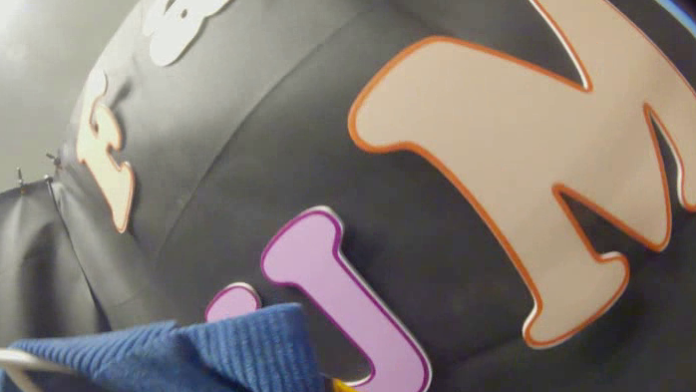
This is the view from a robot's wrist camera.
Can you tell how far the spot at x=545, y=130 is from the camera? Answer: Estimated at 20.9 cm.
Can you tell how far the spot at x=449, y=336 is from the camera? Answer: Estimated at 25.5 cm.
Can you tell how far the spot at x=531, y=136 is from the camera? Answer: Estimated at 21.4 cm.
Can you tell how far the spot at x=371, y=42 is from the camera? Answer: Estimated at 27.2 cm.
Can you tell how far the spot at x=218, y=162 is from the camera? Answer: Estimated at 35.2 cm.
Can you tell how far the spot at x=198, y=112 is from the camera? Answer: Estimated at 36.9 cm.
